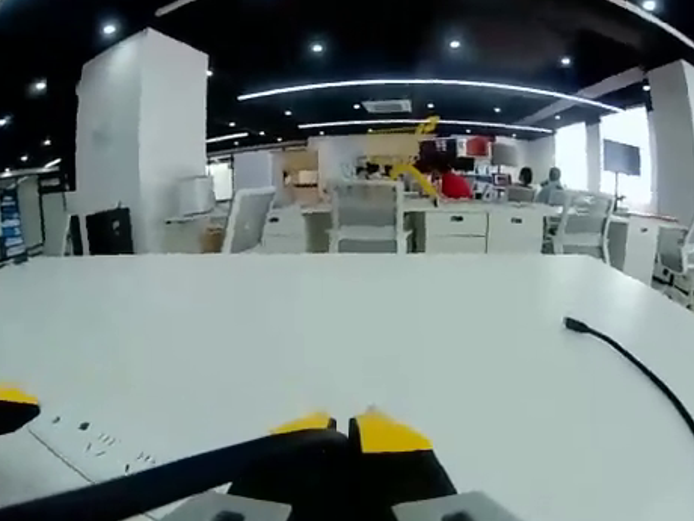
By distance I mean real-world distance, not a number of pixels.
Q: Judging from the image, how far is pixel 279,388 from pixel 145,38? A rough figure will do. Reply in plain English.
A: About 3.1 metres.
Q: Are the camera and pixel 279,388 less than 0.1 metres apart? (yes/no)
A: no
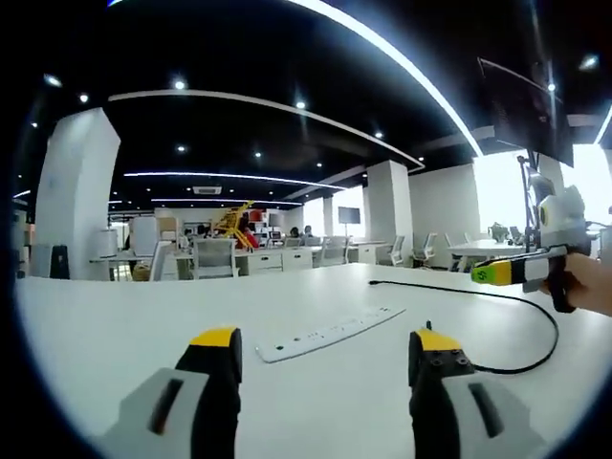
Q: Judging from the image, how far is pixel 351,194 from pixel 384,109? A rough figure will do. Reply in plain English.
A: About 3.9 metres.
Q: Are the camera and pixel 382,168 less than 5 metres apart? (yes/no)
A: yes
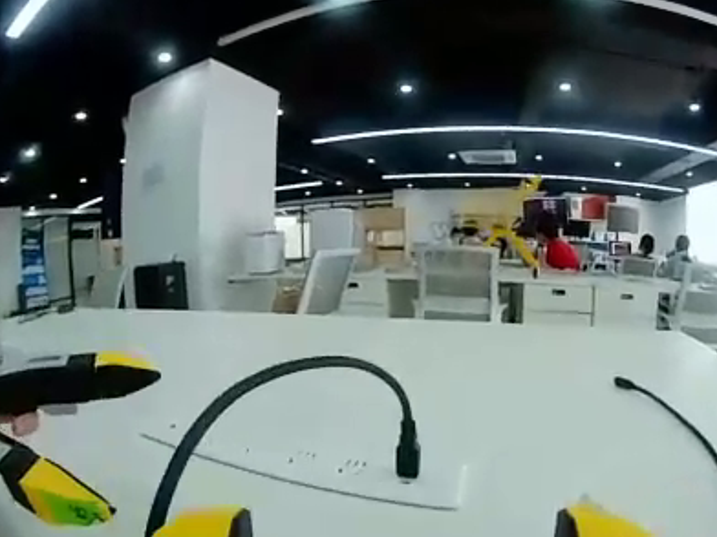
Q: Judging from the image, how far is pixel 293,300 from pixel 152,240? A rough figure will do. Reply in plain English.
A: About 2.0 metres.
Q: Are the camera and pixel 200,167 less than 6.2 metres apart? (yes/no)
A: yes
